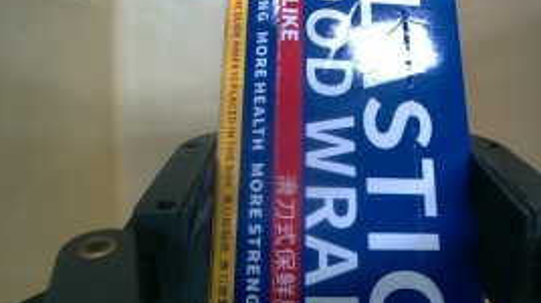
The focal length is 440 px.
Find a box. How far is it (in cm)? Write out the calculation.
Pixel: (350, 160)
Edges: (219, 137), (469, 137)
Apparent size = 469 - 219 = 250 px
Real size: about 5.3 cm
Distance from the camera = focal length * real size / apparent size = 440 * 5.3 / 250 = 9.3 cm
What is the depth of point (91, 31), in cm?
19.5
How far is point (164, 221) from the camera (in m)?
0.069
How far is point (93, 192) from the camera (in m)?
0.201
